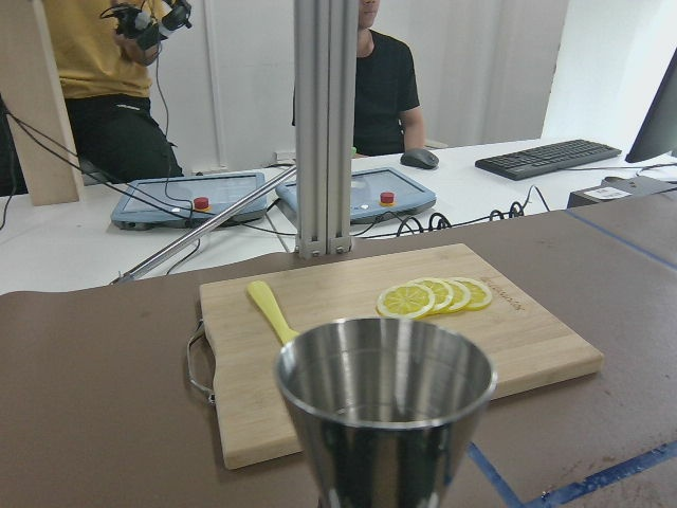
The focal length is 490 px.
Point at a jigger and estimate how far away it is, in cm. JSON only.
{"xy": [386, 397], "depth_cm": 14.5}
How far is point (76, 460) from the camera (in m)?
0.348
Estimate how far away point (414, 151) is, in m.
1.306
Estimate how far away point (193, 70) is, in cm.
224.6
